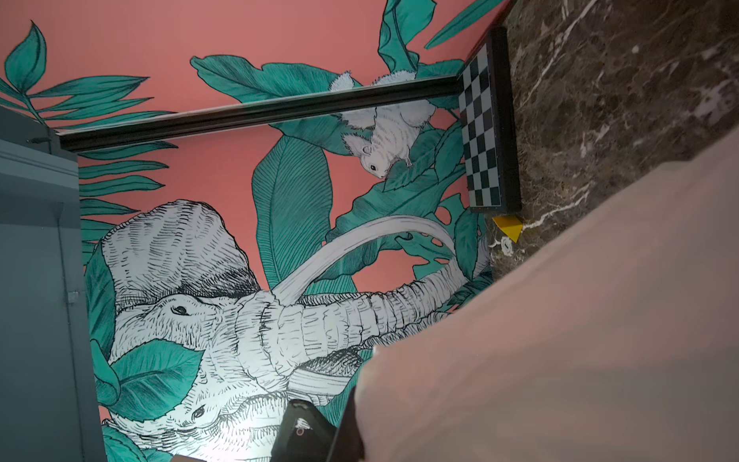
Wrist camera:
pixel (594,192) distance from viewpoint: 0.322 m
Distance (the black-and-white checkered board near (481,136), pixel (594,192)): 0.229 m
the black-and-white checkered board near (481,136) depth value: 0.507 m
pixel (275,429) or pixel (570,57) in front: Pixel (570,57)
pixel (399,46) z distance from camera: 0.521 m
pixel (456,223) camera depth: 0.649 m
